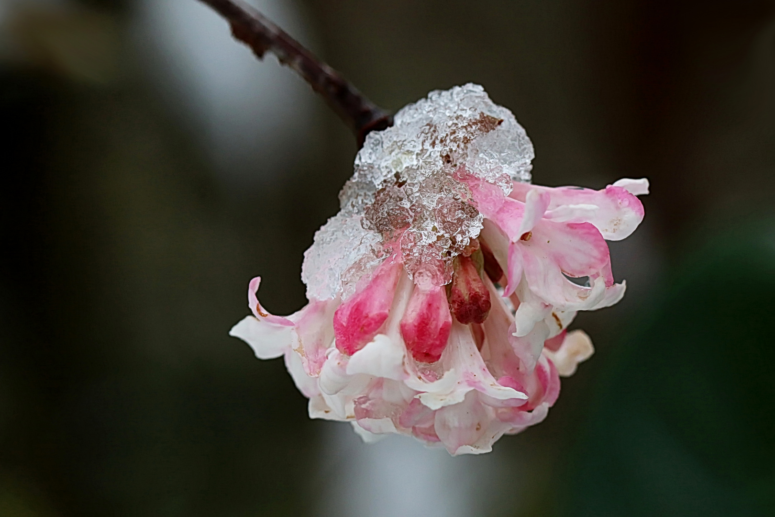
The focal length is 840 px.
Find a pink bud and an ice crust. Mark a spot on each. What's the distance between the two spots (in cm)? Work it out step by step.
Pink bud: at (367, 309), depth ~ 8.4 cm
Ice crust: at (417, 191), depth ~ 8.7 cm
Difference across the image ~ 1.3 cm
Depth difference = 8.7 - 8.4 = 0.3 cm
Total distance = sqrt(difference across the image**2 + depth difference**2) = sqrt(1.3**2 + 0.3**2) = 1.3 cm
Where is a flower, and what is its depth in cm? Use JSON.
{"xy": [447, 283], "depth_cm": 8.7}
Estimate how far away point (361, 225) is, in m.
0.090
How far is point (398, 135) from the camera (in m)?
0.091
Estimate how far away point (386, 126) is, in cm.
9.5
